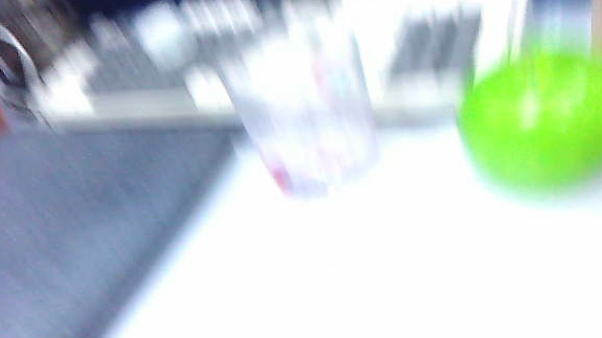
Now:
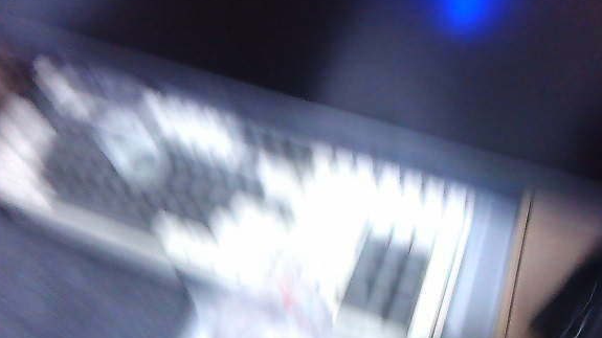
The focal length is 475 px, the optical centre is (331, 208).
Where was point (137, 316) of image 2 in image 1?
[174, 161]
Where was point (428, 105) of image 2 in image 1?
out of view
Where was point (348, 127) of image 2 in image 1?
out of view
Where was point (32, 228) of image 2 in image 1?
[80, 131]
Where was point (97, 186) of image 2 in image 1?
[133, 79]
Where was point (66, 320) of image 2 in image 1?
[106, 181]
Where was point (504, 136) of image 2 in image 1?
out of view
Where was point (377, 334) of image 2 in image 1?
[435, 90]
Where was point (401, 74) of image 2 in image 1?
out of view
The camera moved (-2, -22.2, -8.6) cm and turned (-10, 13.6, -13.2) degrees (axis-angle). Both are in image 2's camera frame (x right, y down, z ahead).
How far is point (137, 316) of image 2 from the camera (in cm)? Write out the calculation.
In image 1: (174, 161)
Lens distortion: small
With the camera's turn undone = (174, 161) rotated by (10, -13.6, 13.2) degrees = (55, 9)
Disparity in y = 9 - 316 = -307 px
Pixels from centre = 9 - 208 = -199 px
Depth = (focal length · move down - pixels from centre · move ahead) / disparity = (475 · (-22.2) - (-199) · (-8.6)) / (-307) = (-10545 - 1711.4) / (-307) = -12256.4 / (-307) = 39.9 cm
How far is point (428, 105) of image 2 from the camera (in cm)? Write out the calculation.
In image 1: out of view, so can't triangulate
Depth ≈ 25.1 cm
